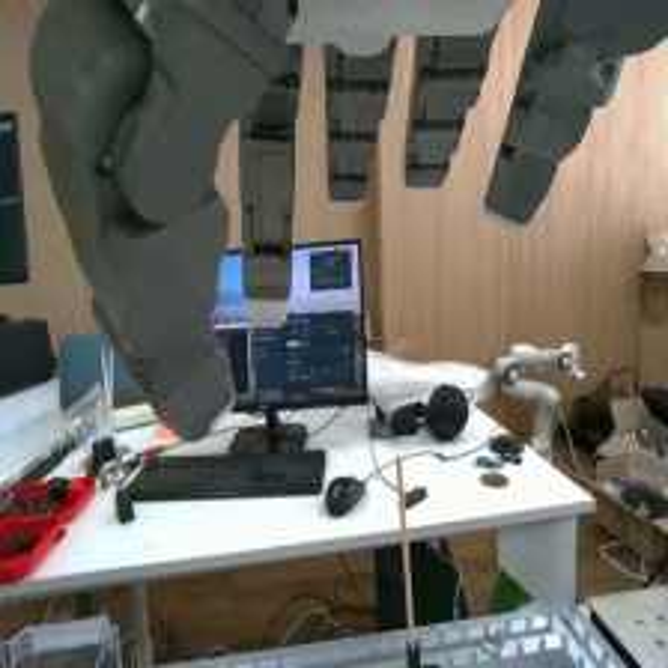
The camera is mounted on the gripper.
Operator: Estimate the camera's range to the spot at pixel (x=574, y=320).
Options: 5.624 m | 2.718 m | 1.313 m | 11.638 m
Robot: 2.718 m
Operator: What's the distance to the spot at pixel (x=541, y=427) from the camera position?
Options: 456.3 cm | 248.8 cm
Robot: 248.8 cm
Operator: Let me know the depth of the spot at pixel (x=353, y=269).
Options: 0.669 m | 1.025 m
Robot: 1.025 m
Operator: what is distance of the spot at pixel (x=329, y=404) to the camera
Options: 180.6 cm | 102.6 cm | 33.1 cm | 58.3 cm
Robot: 102.6 cm
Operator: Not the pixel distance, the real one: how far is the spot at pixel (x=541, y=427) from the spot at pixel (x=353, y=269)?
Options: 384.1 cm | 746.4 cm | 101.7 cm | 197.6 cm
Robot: 197.6 cm
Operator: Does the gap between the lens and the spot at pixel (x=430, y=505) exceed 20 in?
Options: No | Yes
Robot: Yes
